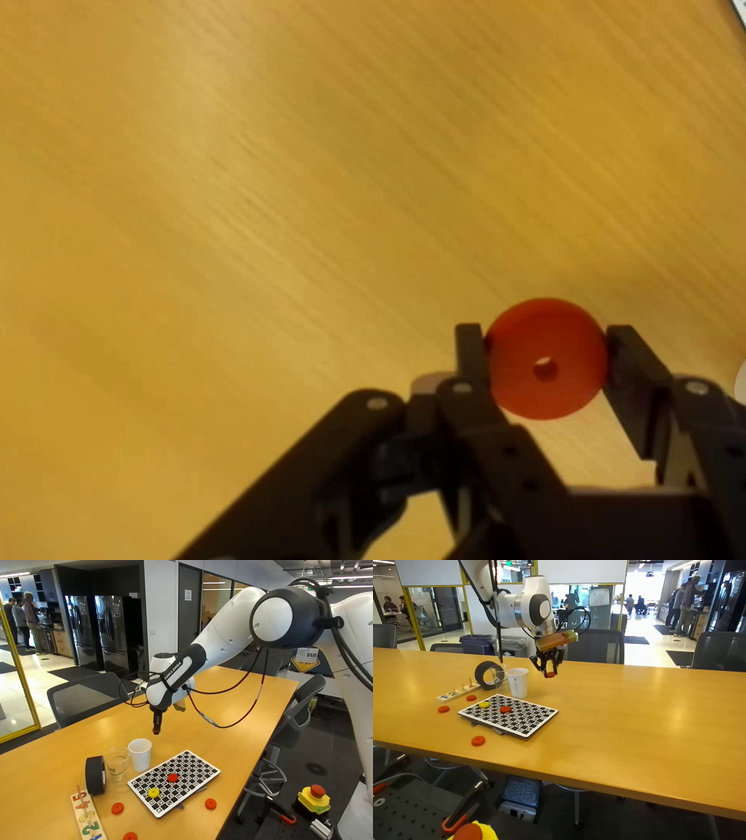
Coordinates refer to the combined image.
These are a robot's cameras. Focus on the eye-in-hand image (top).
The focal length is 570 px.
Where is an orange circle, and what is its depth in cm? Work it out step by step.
Position in the image: (545, 322)
Edges: (539, 297), (556, 419)
Span in pixels = sqrt((556 - 539)^2 + (419 - 297)^2) = 123 px
Physical span ≈ 3.7 cm
Depth = focal length * physical span / span in pixels = 570 * 3.7 / 123 = 17.1 cm
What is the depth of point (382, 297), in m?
0.28
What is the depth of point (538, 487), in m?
0.09
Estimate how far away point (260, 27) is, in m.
0.23
